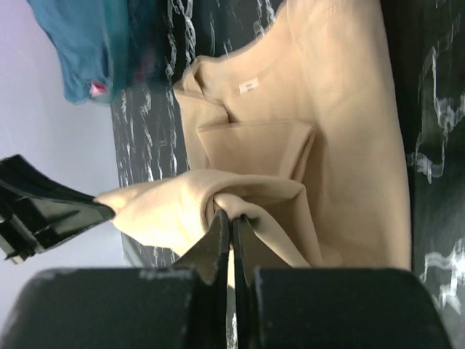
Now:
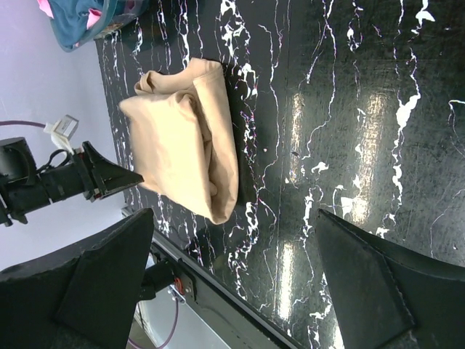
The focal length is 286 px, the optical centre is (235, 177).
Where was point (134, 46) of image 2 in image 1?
[142, 104]
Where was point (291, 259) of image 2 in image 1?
out of view
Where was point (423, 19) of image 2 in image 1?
[447, 303]
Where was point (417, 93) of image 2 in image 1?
out of view
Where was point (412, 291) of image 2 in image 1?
on the gripper
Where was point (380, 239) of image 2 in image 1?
on the gripper
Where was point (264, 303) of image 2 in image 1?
out of view
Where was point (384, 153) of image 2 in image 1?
out of view
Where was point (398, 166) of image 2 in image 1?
out of view
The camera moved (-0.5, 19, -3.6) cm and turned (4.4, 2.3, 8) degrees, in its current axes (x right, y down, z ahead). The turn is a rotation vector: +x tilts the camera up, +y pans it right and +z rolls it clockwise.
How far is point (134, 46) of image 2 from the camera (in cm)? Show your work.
Match in image 1: (142, 104)
Lens distortion: small
Corrected for the turn = (142, 104) rotated by (-4.4, -2.3, -8) degrees = (123, 140)
Parallax in y = 140 - 46 = 94 px
Pixels from centre = 140 - 177 = -37 px
Depth = (focal length · move down - pixels from centre · move ahead) / parallax = (286 · 19 - (-37) · (-3.6)) / 94 = (5434 - 133.2) / 94 = 5300.8 / 94 = 56.4 cm
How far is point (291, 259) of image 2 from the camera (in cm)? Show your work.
Match in image 1: out of view, so can't triangulate
Depth ≈ 38.8 cm
